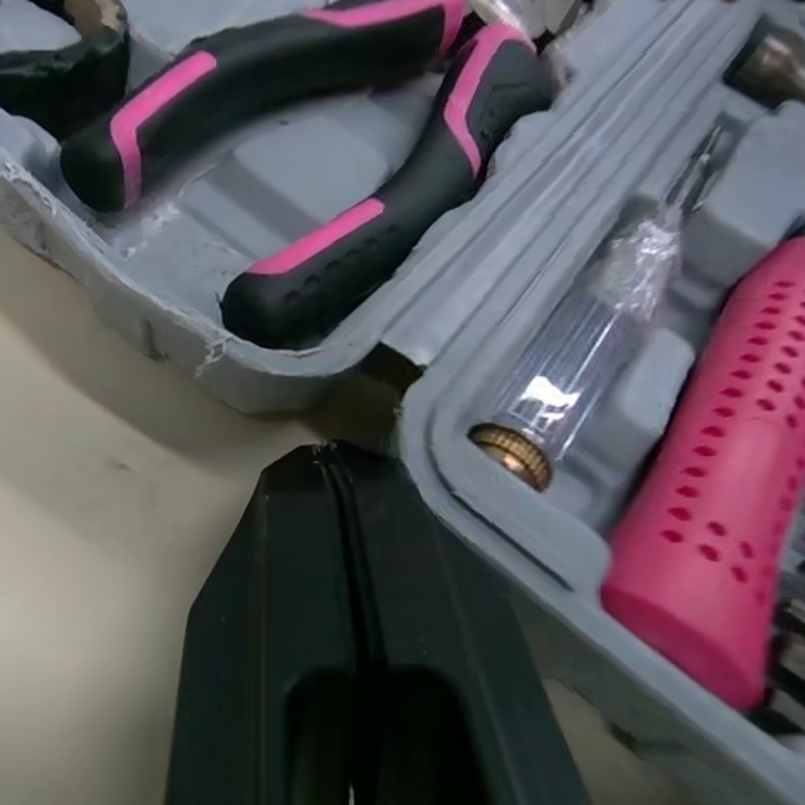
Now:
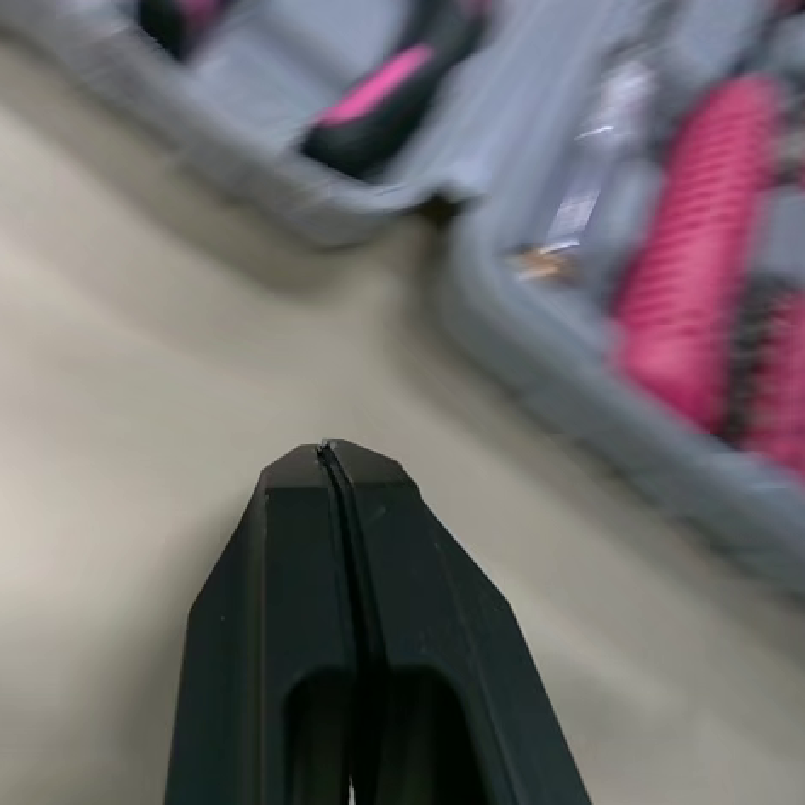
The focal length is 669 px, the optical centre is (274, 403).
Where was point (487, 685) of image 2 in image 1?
on the gripper
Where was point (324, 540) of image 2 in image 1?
on the gripper
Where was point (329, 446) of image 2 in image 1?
on the gripper
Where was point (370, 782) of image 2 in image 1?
on the gripper
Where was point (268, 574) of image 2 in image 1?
on the gripper
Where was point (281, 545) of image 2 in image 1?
on the gripper
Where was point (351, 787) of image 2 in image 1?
on the gripper
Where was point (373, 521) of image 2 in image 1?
on the gripper
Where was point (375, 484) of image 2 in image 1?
on the gripper
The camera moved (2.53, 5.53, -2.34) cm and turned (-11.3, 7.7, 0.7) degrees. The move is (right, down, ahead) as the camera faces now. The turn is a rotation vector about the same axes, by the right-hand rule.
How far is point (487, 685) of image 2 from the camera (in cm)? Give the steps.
In image 1: it moves with the camera, so can't triangulate
Depth by eye ≈ 5.6 cm
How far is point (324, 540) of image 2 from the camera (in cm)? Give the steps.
In image 1: it moves with the camera, so can't triangulate
Depth by eye ≈ 6.7 cm
